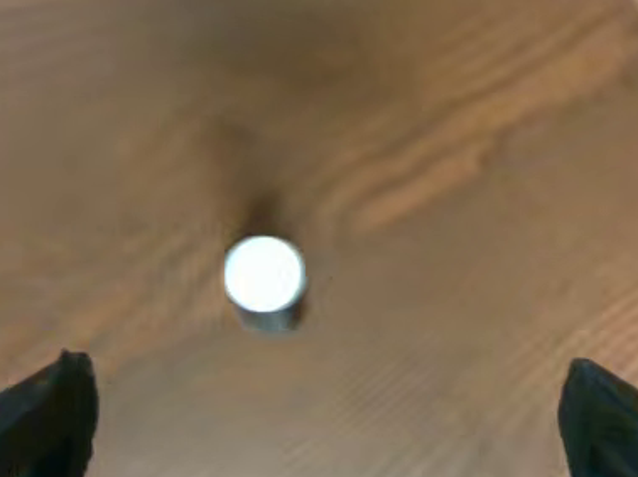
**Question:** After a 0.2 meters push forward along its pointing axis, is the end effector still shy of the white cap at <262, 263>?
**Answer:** No

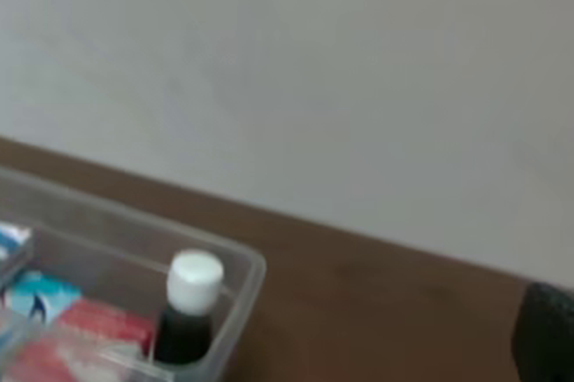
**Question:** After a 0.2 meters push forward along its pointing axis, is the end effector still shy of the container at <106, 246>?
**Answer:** Yes

